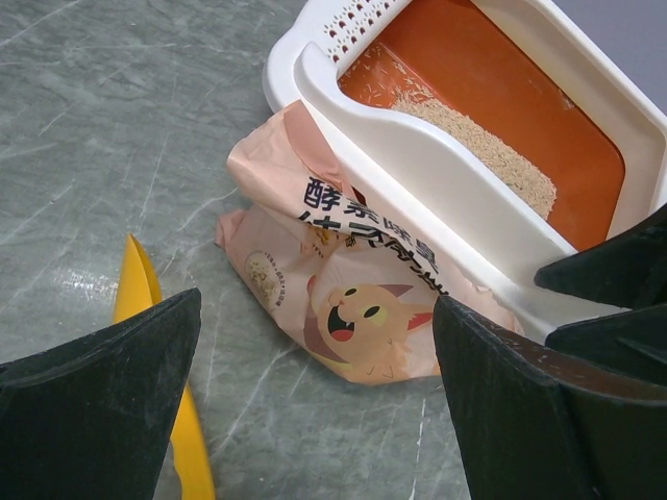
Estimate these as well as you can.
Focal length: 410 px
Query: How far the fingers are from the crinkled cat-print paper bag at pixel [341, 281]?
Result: Roughly 14 cm
